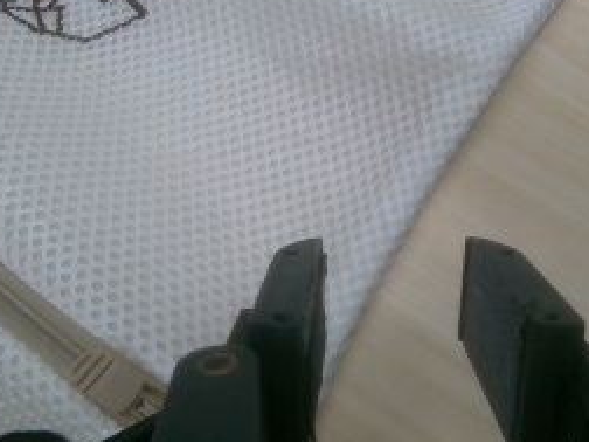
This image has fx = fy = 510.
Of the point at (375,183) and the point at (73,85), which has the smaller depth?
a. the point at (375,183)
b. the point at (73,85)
a. the point at (375,183)
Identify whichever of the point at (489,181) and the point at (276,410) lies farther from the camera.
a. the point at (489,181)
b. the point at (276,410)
a. the point at (489,181)
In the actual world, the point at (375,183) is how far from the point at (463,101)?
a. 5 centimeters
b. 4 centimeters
b. 4 centimeters
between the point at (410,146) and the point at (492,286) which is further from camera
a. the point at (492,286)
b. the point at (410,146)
b. the point at (410,146)
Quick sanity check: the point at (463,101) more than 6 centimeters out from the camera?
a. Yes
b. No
a. Yes
